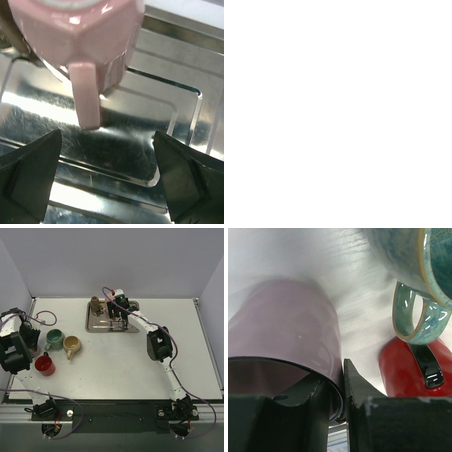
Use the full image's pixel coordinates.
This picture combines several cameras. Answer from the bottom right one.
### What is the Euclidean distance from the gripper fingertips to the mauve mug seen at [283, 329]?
Around 5.8 cm, I'd say.

